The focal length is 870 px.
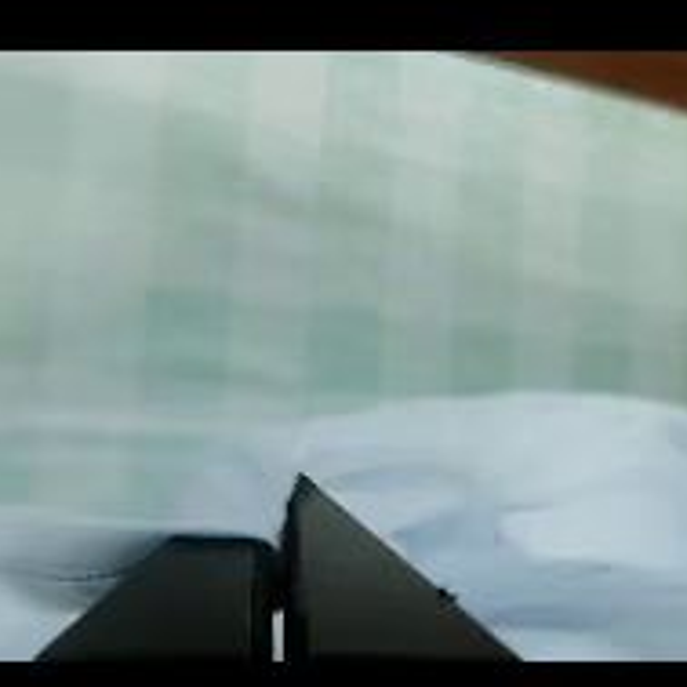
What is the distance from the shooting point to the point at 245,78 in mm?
404

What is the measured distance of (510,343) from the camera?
1.479ft

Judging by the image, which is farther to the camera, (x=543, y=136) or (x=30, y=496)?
(x=543, y=136)

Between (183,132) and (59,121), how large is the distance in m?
0.054

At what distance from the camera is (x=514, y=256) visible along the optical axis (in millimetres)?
457

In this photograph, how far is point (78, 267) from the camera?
361 mm

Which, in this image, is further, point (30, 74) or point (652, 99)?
point (652, 99)

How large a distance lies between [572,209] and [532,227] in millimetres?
29

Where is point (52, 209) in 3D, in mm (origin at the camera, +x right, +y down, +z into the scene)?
(-121, -56, 360)

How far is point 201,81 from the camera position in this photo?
0.394 m

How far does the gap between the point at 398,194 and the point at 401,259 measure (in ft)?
0.106

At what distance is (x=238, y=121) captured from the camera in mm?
400

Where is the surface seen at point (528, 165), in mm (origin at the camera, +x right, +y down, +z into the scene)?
(97, -93, 466)

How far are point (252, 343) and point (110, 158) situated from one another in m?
0.101

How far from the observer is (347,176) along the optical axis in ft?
1.379

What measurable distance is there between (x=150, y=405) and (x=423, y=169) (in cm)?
18.0

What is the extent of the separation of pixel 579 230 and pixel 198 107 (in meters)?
0.214

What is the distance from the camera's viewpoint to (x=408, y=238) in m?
0.431

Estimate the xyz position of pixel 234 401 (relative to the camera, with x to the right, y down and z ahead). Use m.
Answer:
(-0.048, 0.026, 0.384)

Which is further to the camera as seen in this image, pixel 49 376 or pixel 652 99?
pixel 652 99

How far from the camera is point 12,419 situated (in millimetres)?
342
